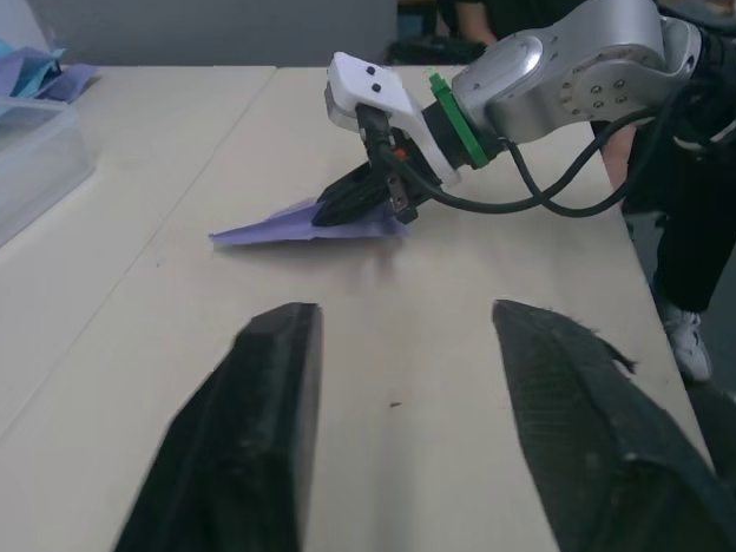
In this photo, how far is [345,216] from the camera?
0.329 meters

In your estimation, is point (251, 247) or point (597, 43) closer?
point (597, 43)

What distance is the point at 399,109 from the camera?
0.283 meters

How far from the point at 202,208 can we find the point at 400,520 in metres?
0.317

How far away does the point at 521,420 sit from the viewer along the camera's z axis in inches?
3.43

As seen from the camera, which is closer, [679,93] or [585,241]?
[679,93]

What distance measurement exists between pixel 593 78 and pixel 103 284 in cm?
36.8

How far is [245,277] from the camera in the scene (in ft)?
1.155

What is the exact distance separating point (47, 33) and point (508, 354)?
97.3 centimetres

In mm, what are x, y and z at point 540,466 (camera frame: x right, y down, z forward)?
(29, 32, 77)

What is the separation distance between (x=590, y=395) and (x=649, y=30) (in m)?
0.270

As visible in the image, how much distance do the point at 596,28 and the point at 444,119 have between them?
0.096 metres

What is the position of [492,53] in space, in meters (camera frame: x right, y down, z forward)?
(0.080, -0.142, 0.296)

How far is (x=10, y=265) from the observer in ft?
1.265

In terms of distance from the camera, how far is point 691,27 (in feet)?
0.861

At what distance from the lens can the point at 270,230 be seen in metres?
0.342

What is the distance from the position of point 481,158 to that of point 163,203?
298 millimetres

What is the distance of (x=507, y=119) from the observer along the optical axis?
0.292 m

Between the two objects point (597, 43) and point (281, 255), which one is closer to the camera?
point (597, 43)

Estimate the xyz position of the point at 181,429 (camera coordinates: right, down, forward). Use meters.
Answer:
(-0.025, 0.021, 0.062)

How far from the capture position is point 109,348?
0.311 meters
